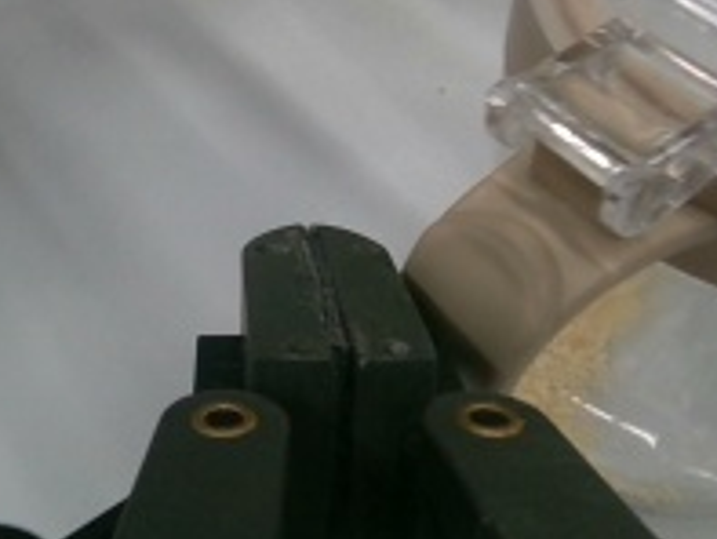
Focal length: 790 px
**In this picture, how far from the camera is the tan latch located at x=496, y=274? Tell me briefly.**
Close to 88 mm.

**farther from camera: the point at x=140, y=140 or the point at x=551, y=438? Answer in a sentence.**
That's the point at x=140, y=140.

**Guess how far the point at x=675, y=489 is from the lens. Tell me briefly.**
Approximately 161 mm.

